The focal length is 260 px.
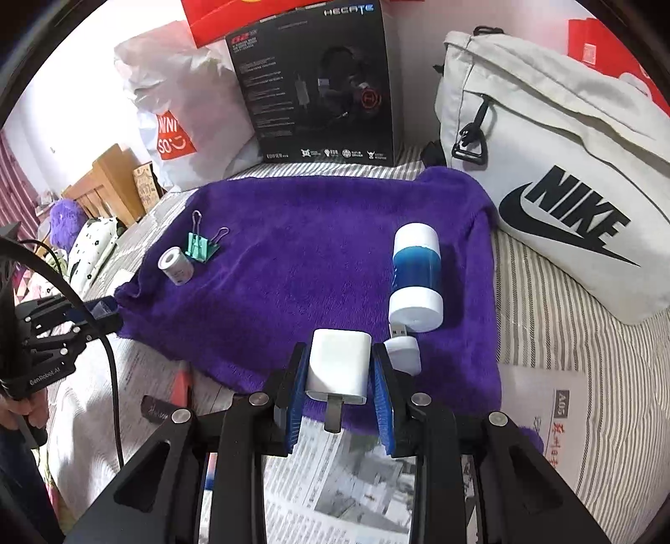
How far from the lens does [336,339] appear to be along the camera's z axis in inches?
4.27

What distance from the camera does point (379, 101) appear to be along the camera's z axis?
0.24 meters

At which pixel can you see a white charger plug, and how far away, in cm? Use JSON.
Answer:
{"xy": [338, 366], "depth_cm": 10.3}

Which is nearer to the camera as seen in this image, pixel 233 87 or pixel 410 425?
pixel 410 425

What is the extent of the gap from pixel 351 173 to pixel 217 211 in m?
0.18

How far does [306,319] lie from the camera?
19.2cm

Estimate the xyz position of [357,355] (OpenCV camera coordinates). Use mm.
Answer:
(7, 29, 104)

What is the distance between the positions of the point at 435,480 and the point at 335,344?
7.1 centimetres

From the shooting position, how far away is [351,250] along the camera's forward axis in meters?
0.23

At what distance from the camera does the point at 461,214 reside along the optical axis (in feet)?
0.67

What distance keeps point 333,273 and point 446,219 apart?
0.373 feet

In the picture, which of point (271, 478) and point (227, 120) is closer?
point (271, 478)

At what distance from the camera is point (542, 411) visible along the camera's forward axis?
0.383ft

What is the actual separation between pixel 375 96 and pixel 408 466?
35.0cm

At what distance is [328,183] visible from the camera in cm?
25.1

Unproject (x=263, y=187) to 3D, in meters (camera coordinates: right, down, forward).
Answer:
(-0.088, -0.112, 0.273)

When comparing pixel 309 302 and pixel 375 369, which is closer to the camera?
pixel 375 369

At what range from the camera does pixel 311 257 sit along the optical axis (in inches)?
9.02

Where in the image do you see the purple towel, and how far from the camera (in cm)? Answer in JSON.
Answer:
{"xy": [302, 259], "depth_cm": 22.9}
